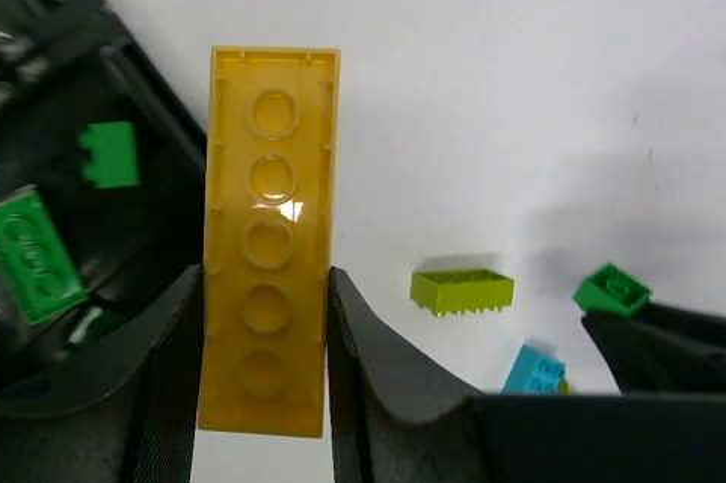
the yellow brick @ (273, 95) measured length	91 mm.
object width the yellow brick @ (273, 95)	28 mm.
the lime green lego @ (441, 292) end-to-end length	69 mm.
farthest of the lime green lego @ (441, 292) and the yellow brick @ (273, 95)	The lime green lego.
